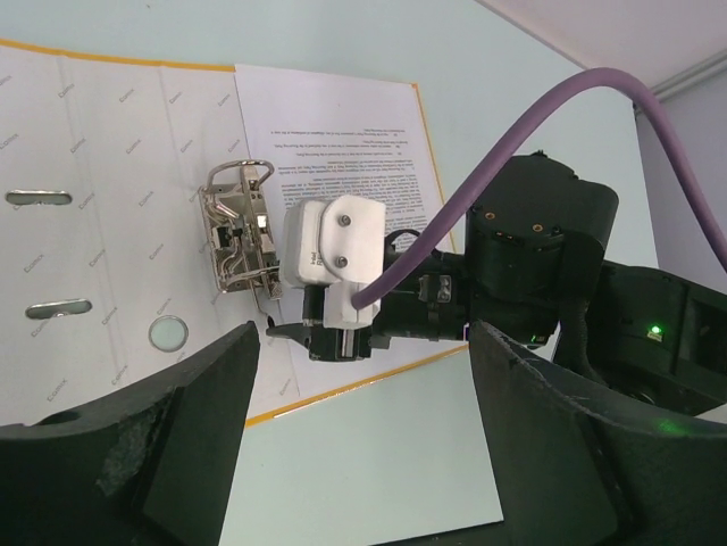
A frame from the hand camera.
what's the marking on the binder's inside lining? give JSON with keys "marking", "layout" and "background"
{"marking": "small grey printed word", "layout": "repeated on a diagonal", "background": "white"}
Pick the farther one: the surface at 577,180 or the surface at 259,105.
The surface at 259,105.
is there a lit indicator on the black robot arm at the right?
Yes, a small green light is on.
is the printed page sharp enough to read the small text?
No, the small text is too soft and low-res to read reliably.
If you measured straight from the mechanism located at 236,232 to the files located at 341,137 with a ruler, what would you get?
About 15.9 cm.
The surface at 626,130 from the surface at 60,42, distance?
About 87.7 cm.
